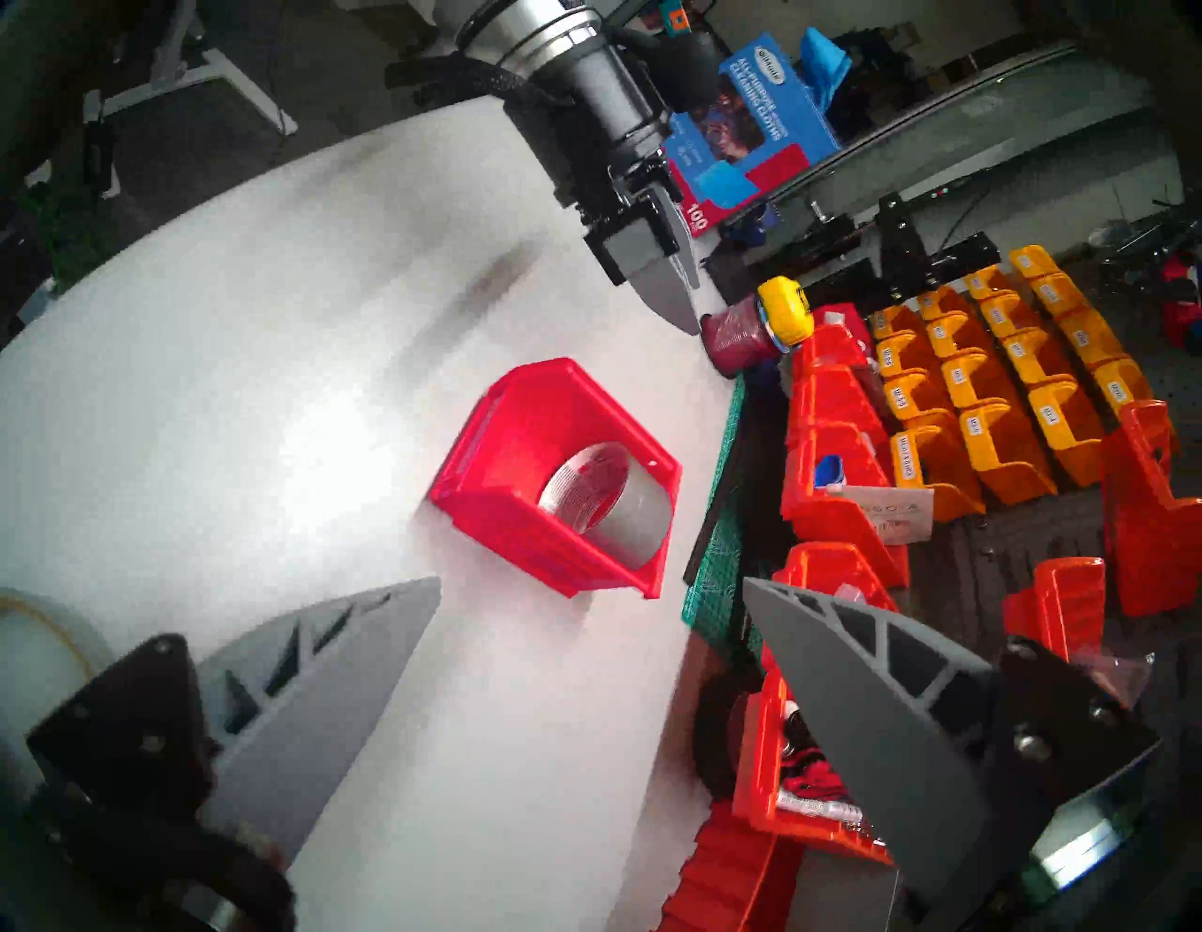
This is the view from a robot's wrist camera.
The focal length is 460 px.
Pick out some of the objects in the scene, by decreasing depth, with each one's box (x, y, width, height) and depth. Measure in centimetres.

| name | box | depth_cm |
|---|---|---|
| yellow plastic bin | [877, 331, 62, 48] | 61.7 |
| yellow plastic bin | [926, 311, 67, 48] | 56.8 |
| yellow plastic bin | [884, 370, 71, 56] | 55.3 |
| yellow plastic bin | [980, 292, 61, 48] | 51.1 |
| yellow plastic bin | [941, 350, 79, 60] | 50.4 |
| yellow plastic bin | [891, 420, 95, 102] | 48.8 |
| yellow plastic bin | [959, 402, 98, 103] | 43.7 |
| white paper label | [834, 486, 99, 59] | 41.2 |
| red plastic bin | [781, 422, 128, 166] | 39.7 |
| red plastic bin | [429, 358, 252, 240] | 32.6 |

